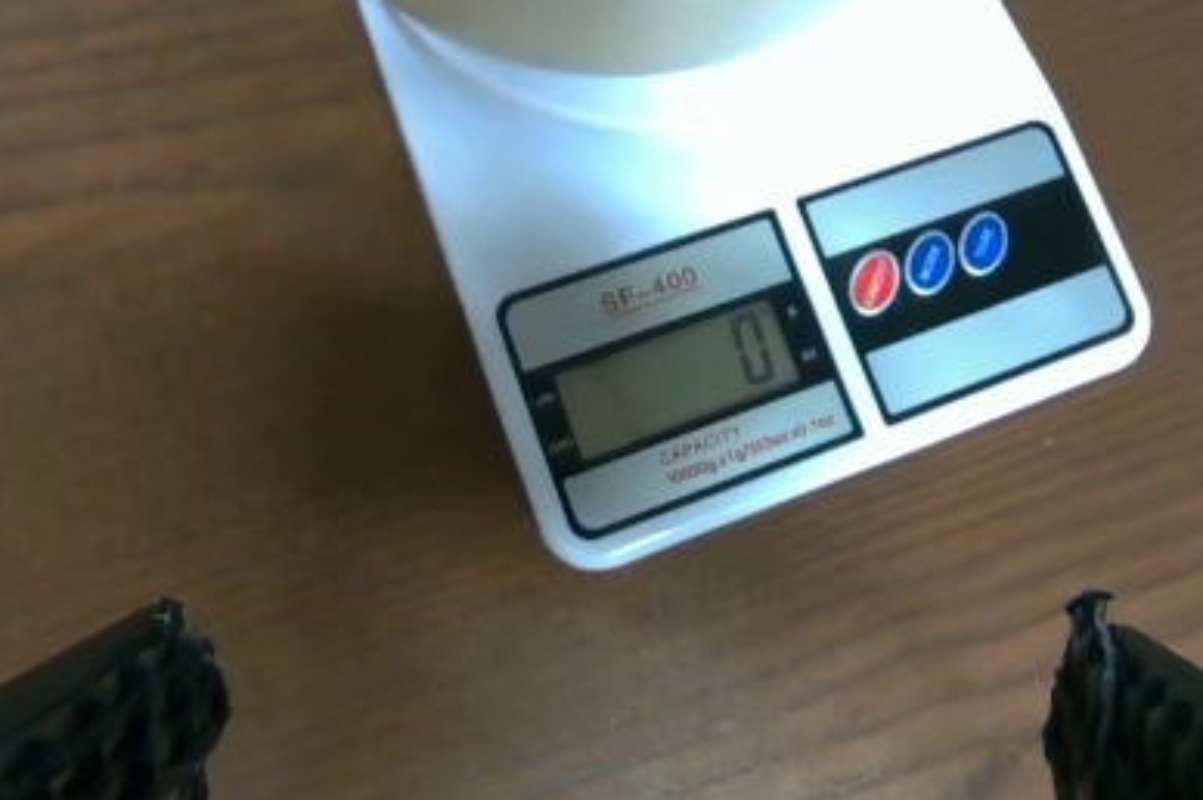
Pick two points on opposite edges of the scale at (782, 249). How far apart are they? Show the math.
True size ≈ 15.1 cm
Edges: (456, 287), (1042, 76)
Size in pixels = √((1042 - 456)² + (287 - 76)²) = 623 px
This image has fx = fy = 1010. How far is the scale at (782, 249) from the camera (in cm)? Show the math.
Depth = focal length · true size / size in pixels = 1010 · 15.1 / 623 = 24.5 cm
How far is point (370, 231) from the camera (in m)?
0.245
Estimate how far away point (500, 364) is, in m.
0.218
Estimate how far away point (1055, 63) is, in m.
0.275
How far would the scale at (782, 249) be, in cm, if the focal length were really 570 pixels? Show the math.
Depth = focal length · true size / size in pixels = 570 · 15.1 / 623 = 13.8 cm
